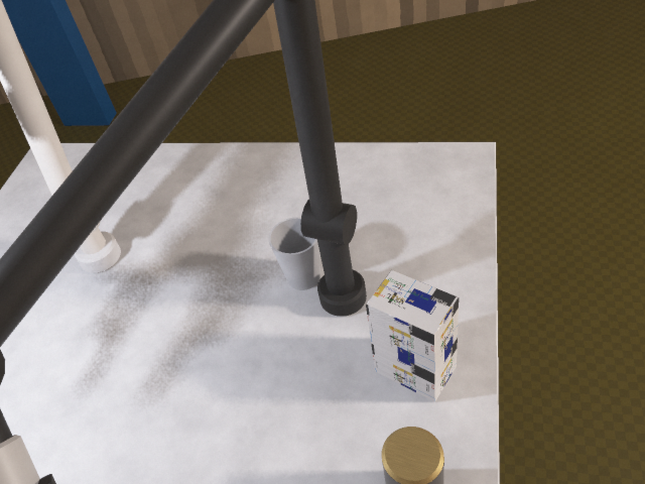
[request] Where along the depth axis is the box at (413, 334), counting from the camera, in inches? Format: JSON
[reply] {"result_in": 29.5}
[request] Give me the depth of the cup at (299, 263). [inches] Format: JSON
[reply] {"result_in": 36.9}
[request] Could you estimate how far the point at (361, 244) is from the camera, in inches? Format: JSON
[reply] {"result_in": 41.3}
